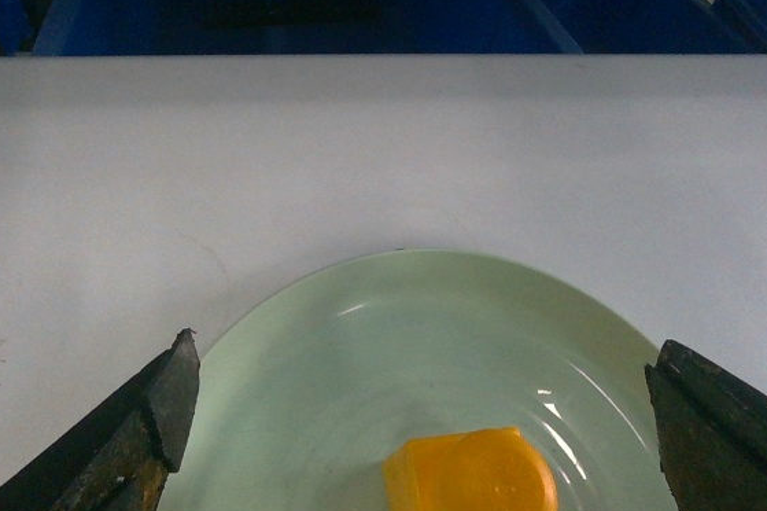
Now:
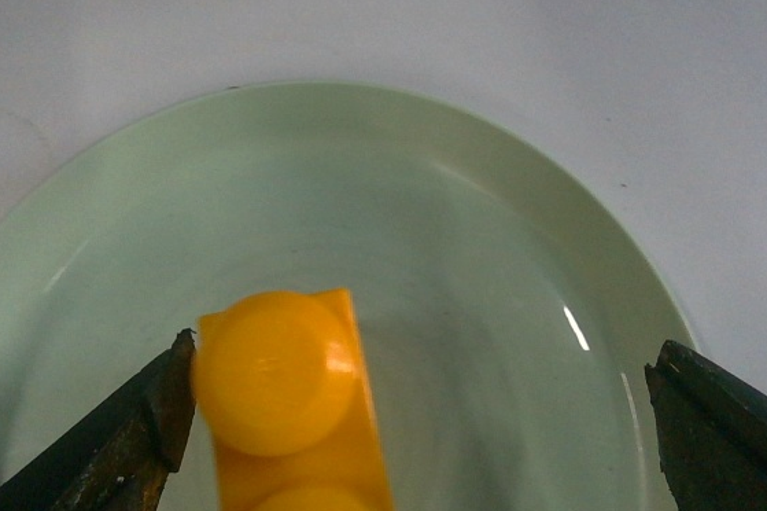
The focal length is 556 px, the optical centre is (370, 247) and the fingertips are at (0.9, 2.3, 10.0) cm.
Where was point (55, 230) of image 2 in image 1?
[242, 354]
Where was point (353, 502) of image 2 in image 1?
out of view
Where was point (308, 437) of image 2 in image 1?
out of view
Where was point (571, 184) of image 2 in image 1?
[641, 339]
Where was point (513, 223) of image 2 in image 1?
[602, 375]
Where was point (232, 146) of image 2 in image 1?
[383, 296]
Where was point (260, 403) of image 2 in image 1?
out of view
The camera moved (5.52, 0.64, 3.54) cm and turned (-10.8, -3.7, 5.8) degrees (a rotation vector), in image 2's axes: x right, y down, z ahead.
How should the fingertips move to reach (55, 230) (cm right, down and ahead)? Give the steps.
Same point in image 1: (242, 354)
Lens distortion: small
Without the rotation = (242, 354) rotated by (10.8, 3.7, -5.8) degrees = (287, 258)
Disparity in x = 287 - 55 = 232 px
Pixels from centre = 287 - 370 = -83 px
Depth = (focal length * move right - pixels from centre * move ahead) / disparity = (556 * 5.52 - (-83) * 3.54) / 232 = (3069.12 - (-293.82)) / 232 = 3362.94 / 232 = 14.5 cm
Right of the camera = (x - centre x) * depth / focal length = (55 - 370) * 14.5 / 556 = -8.2 cm
Down from the camera = (y - centre y) * depth / focal length = (230 - 247) * 14.5 / 556 = -0.4 cm
Offset = (right, down, depth) - fingertips = (-8.2, -0.4, 14.5) - (0.9, 2.3, 10.0) = (-9.1, -2.7, 4.5) cm
Between the fingers? no
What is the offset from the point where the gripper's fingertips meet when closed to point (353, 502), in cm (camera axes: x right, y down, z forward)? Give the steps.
Same point in image 1: out of view, so can't triangulate
Depth by eye ~ 8.3 cm
Right of the camera = (x - centre x) * depth / focal length = (353 - 370) * 8.3 / 556 = -0.3 cm
Down from the camera = (y - centre y) * depth / focal length = (502 - 247) * 8.3 / 556 = 3.8 cm
Offset = (right, down, depth) - fingertips = (-0.3, 3.8, 8.3) - (0.9, 2.3, 10.0) = (-1.2, 1.5, -1.7) cm
Between the fingers? yes
